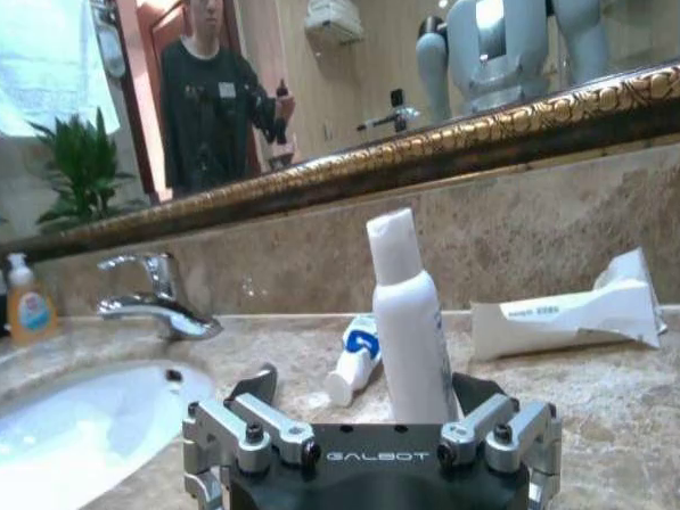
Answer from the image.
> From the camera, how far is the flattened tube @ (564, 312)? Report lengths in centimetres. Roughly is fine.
33
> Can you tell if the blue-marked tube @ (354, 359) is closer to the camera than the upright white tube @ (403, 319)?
No.
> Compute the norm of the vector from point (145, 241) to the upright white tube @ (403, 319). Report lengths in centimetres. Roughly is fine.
72
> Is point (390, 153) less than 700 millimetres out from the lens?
Yes.
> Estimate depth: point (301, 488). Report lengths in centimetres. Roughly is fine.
11
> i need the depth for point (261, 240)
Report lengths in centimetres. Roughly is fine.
62
